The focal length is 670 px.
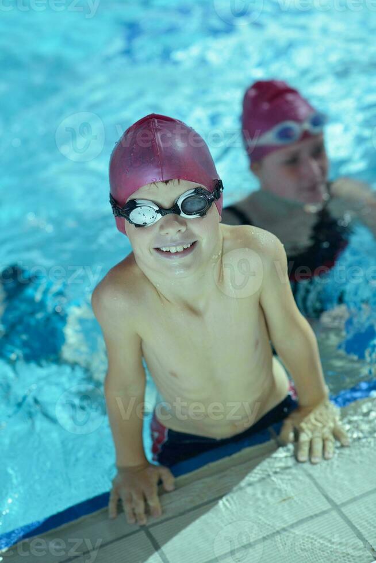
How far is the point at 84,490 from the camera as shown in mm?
3523

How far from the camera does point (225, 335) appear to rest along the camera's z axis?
2777 millimetres

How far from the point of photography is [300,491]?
2.73 metres

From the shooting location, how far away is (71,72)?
836cm

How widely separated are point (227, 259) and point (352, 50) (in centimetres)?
636

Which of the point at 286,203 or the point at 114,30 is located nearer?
the point at 286,203

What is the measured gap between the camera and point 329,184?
15.7ft

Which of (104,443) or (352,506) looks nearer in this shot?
(352,506)

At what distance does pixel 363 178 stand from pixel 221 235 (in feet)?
12.6

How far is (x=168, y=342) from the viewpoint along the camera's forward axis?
278cm

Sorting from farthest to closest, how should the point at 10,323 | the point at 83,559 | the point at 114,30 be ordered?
the point at 114,30, the point at 10,323, the point at 83,559

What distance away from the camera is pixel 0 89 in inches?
320

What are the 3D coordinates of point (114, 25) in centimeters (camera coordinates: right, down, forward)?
(-105, -364, 947)

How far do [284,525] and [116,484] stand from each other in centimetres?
75

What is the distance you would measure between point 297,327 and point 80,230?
10.8ft

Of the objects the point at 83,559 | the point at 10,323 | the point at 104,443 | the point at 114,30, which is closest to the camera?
the point at 83,559

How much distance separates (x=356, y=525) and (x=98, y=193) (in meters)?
4.34

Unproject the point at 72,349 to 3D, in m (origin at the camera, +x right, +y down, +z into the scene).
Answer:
(-0.76, 0.45, 4.42)

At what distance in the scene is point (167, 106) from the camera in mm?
7344

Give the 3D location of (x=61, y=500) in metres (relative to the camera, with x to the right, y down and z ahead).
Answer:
(-0.66, 1.14, 3.47)

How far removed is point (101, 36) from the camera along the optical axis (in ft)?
30.4

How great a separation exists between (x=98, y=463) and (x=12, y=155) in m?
4.16

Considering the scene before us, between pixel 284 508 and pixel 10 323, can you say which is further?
pixel 10 323
